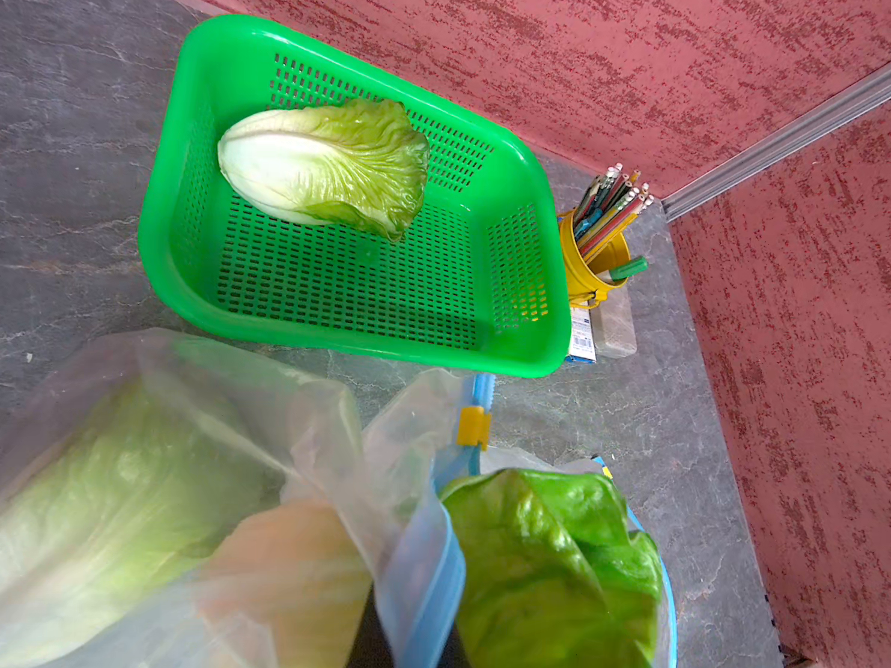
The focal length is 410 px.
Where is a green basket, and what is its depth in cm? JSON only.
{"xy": [453, 297], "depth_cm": 47.3}
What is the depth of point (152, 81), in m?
0.387
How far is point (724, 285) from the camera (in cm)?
74.8
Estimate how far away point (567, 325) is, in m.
0.408
